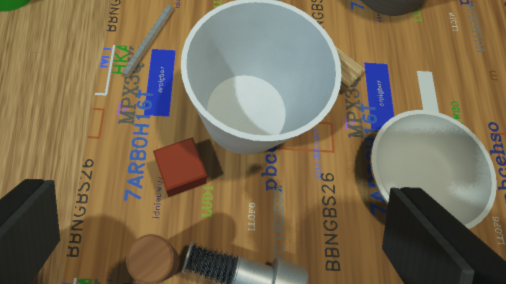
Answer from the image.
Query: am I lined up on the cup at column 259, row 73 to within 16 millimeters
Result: no
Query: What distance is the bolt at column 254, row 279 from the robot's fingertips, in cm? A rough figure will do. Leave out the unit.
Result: 14
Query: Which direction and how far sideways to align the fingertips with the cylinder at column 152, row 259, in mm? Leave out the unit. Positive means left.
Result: 31
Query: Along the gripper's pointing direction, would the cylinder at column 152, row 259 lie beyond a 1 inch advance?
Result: yes
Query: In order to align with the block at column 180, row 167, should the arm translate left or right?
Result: left
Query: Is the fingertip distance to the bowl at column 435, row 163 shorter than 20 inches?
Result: yes
